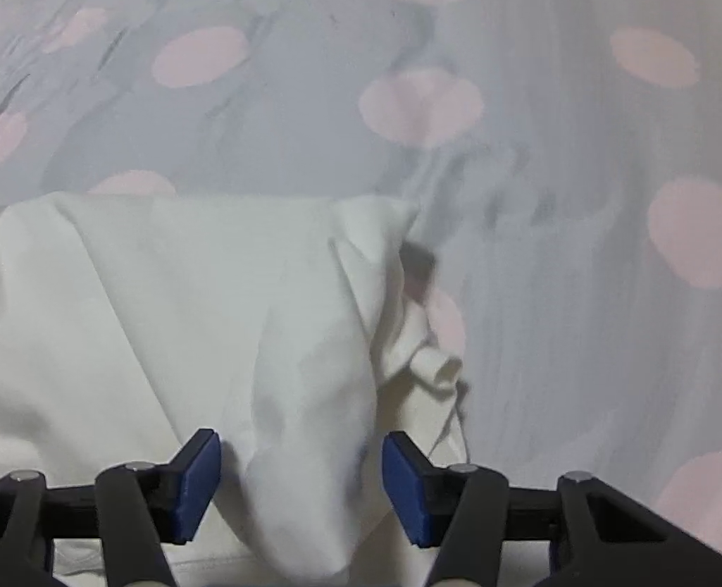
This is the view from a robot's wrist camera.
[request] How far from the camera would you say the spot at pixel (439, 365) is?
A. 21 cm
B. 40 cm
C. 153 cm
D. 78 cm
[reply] A.
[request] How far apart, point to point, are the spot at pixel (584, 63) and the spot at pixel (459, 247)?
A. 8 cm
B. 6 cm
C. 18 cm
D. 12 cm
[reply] C.
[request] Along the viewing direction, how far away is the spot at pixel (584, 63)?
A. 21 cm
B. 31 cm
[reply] B.
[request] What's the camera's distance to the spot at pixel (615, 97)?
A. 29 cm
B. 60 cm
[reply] A.
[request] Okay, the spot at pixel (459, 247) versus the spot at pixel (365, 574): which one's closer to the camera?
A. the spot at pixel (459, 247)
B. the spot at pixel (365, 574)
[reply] B.
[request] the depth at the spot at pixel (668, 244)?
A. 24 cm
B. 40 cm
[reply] A.
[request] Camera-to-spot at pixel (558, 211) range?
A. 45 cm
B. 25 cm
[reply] B.
